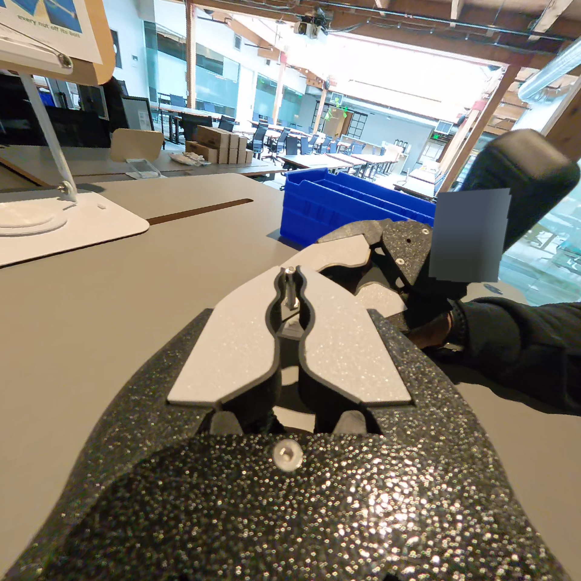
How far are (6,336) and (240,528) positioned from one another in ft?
0.778

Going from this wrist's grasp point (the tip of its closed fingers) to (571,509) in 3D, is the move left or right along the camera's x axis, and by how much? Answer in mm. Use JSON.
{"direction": "right", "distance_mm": 203}

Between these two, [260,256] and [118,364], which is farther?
[260,256]

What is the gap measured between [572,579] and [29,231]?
518mm

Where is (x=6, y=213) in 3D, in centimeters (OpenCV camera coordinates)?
(-31.8, -8.6, 27.3)

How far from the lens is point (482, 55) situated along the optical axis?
13.637 ft

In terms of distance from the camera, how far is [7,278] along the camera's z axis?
21.6cm

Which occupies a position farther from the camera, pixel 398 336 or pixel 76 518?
pixel 398 336

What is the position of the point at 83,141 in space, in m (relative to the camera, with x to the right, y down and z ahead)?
(-1.617, -1.163, 1.906)

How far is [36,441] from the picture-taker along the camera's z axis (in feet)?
0.439

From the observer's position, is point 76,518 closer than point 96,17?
Yes

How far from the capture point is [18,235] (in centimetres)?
25.9

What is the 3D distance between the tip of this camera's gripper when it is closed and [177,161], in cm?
252.4

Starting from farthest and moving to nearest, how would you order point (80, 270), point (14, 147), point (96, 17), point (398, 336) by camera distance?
point (14, 147), point (96, 17), point (80, 270), point (398, 336)

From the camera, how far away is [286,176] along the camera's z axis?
0.371m

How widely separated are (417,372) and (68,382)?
0.208 metres

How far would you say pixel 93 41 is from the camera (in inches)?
11.64

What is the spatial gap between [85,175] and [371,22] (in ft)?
19.578

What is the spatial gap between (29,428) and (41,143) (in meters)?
2.622

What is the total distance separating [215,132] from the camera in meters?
2.375

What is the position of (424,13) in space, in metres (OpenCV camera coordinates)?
(2.327, -4.821, 4.246)

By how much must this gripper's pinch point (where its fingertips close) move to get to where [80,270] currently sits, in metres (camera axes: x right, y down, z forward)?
(-0.211, -0.010, 0.101)

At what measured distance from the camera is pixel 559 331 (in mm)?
239

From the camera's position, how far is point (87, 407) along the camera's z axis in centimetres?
15.2

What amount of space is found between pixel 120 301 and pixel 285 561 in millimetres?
248

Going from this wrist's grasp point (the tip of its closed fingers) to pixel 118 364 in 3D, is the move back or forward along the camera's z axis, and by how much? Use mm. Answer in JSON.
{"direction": "forward", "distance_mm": 35}

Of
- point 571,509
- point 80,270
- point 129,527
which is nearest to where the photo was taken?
point 129,527
